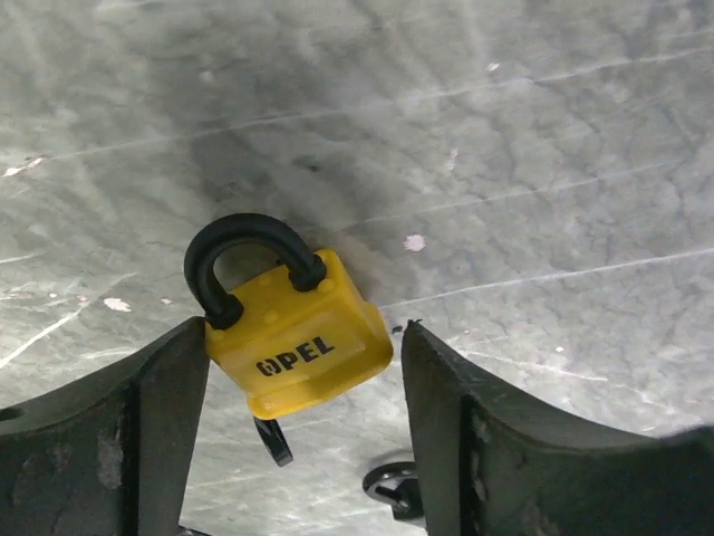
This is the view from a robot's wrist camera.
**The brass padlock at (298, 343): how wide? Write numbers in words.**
Four centimetres.

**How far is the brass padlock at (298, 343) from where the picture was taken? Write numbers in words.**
Thirteen centimetres.

